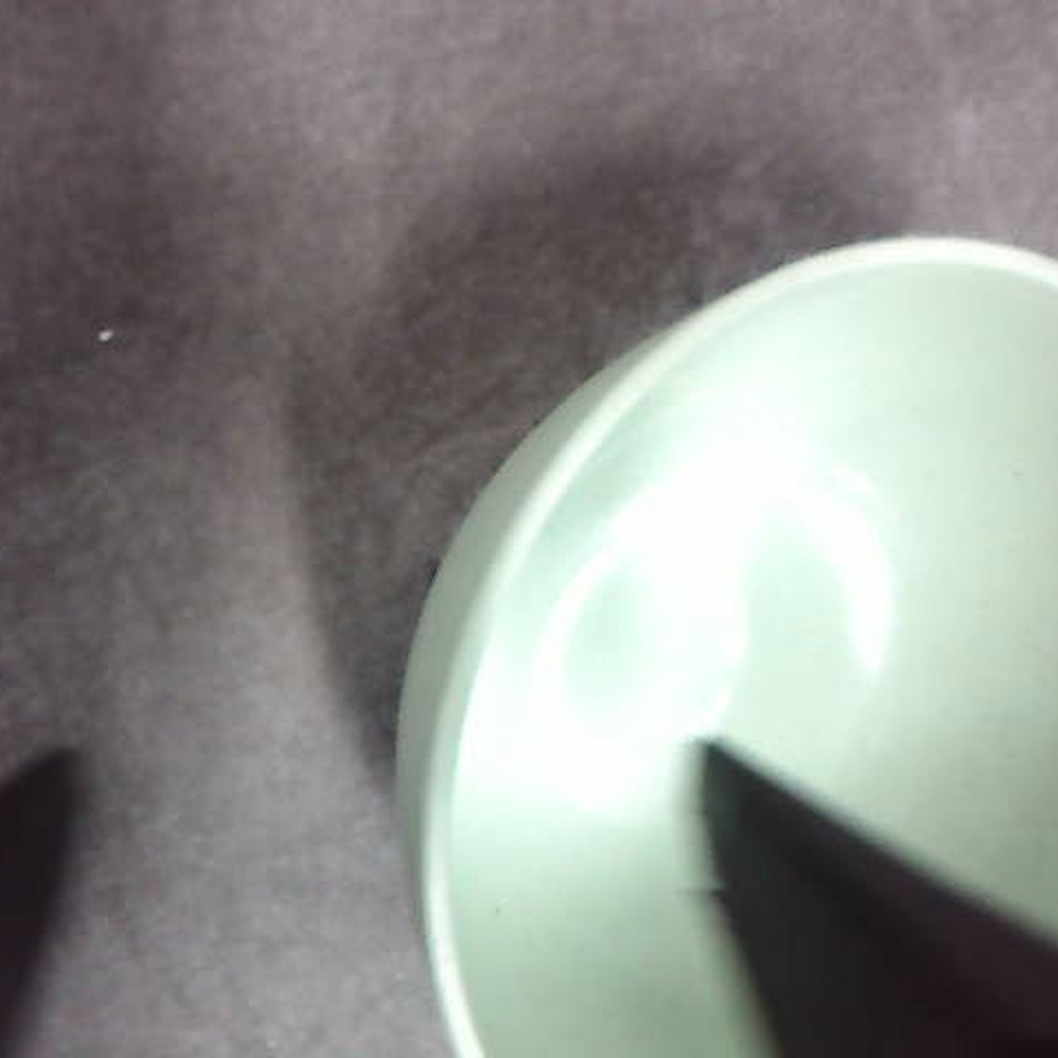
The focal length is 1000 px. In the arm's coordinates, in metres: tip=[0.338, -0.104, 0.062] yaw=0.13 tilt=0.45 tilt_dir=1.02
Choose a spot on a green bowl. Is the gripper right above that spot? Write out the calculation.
Green bowl: pixel (785, 538)
Going straight down, the gripper lands at: (397, 770)
Error right in the picture ≈ 0.080 m
Error up in the picture ≈ 0.027 m
Picture right, in the arm's axes = (cos(yaw), sin(yaw)) = (cos(0.13), sin(0.13)) = (0.992, 0.130)
Picture up, in the arm's axes = (-sin(yaw), cos(yaw)) = (-0.130, 0.992)
Move = error right × picture right + error up × picture up = 0.080 × (0.992, 0.130) + 0.027 × (-0.130, 0.992) = (0.076, 0.037) m
New position = tip + move = (0.338, -0.104) + (0.076, 0.037) = (0.414, -0.067) m
Length of the move = √(0.076² + 0.037²) = 0.085 m
Lined up (within 0.02 m)? 0.085 ≥ 0.02, so no
